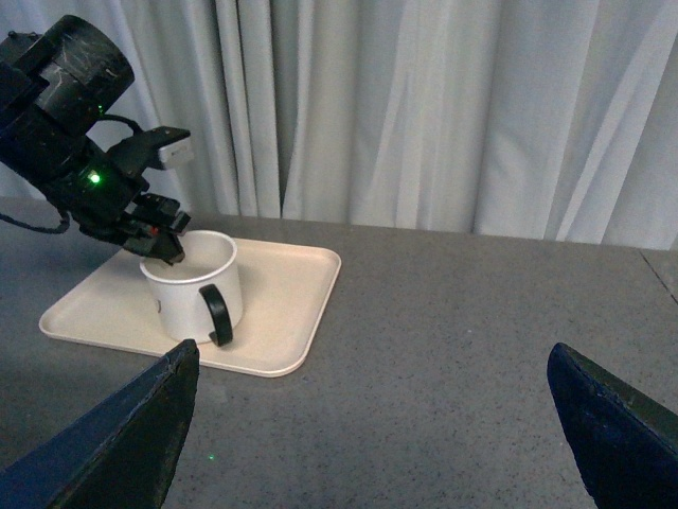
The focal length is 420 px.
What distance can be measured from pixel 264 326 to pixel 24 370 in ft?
0.774

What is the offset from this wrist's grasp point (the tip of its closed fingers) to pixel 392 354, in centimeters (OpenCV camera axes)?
(4.6, 7.3, 32.5)

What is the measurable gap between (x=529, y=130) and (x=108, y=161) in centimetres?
46.0

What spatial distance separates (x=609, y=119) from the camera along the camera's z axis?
0.479m

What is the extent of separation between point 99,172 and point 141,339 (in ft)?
0.611

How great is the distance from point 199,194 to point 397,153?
341 millimetres

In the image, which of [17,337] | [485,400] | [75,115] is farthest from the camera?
[17,337]

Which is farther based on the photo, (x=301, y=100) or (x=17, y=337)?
(x=301, y=100)

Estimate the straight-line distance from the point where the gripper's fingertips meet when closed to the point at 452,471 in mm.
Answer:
273

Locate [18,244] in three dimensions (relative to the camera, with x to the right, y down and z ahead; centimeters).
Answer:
(-47.5, -2.2, 61.8)

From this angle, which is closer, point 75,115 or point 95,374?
point 75,115

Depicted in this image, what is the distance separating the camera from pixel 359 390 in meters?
0.387

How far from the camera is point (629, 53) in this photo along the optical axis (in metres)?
0.440

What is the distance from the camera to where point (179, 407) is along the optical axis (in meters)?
0.088

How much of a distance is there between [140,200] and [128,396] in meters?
0.362

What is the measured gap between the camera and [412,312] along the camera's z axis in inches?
18.92

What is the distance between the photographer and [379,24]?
0.486 m

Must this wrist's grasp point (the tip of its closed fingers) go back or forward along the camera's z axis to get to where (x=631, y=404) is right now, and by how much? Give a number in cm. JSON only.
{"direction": "back", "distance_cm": 2.4}

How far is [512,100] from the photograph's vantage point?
1.645ft

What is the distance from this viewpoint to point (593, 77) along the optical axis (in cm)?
46.7

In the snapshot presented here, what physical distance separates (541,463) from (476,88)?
1.409 feet

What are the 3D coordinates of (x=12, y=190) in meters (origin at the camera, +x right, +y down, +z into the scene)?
(-0.603, -0.128, 0.770)

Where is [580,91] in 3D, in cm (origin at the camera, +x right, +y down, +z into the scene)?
(27.4, -19.1, 47.6)

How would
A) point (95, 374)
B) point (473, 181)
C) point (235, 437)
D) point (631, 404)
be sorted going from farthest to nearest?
point (473, 181), point (95, 374), point (235, 437), point (631, 404)

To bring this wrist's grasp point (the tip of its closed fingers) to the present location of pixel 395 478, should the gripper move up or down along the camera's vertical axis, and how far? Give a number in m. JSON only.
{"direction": "down", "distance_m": 0.143}

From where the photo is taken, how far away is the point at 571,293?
0.510 m

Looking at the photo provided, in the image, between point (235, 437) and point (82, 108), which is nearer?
point (82, 108)
